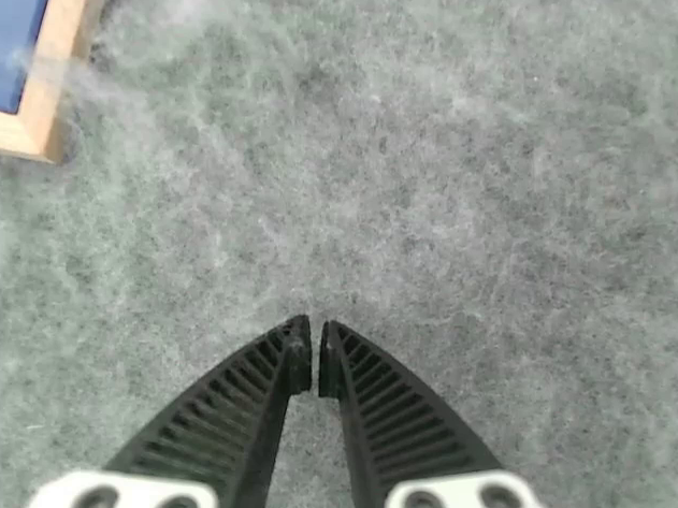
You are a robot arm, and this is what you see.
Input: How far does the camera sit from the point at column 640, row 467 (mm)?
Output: 135mm
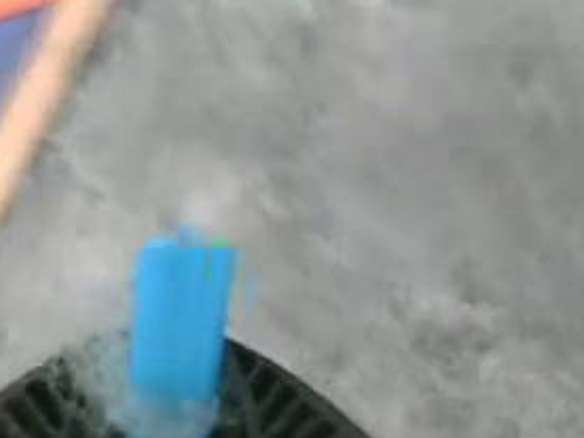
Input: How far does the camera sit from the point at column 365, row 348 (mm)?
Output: 255mm
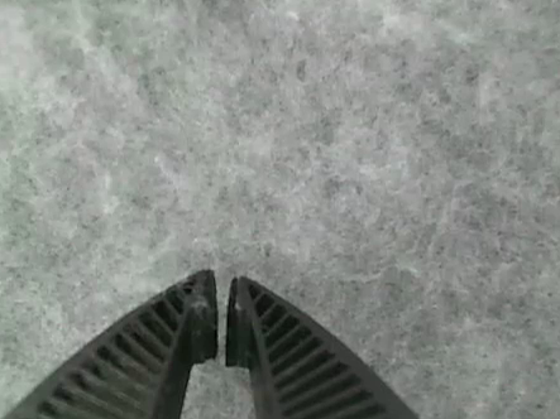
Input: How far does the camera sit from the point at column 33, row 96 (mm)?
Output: 134mm
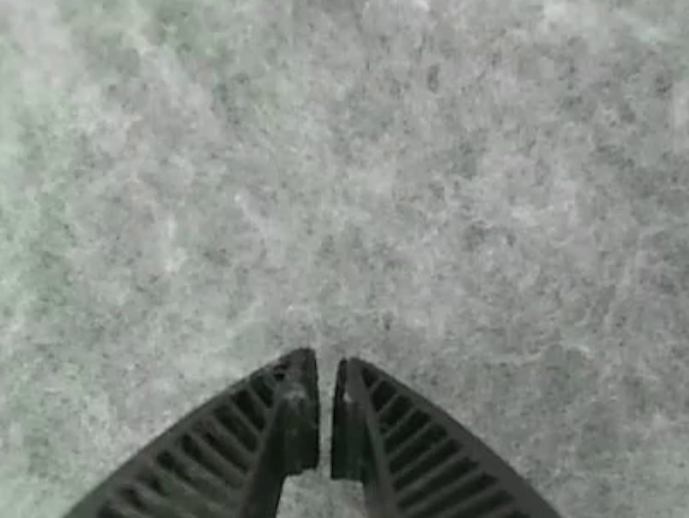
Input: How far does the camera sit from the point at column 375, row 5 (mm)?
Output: 140mm
